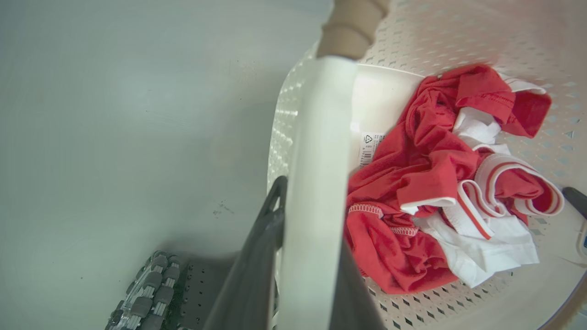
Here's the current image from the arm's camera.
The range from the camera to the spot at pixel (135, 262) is 38.5 centimeters.
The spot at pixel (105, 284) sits 37.8 centimeters from the camera.
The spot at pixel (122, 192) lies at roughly 34.9 centimeters from the camera.
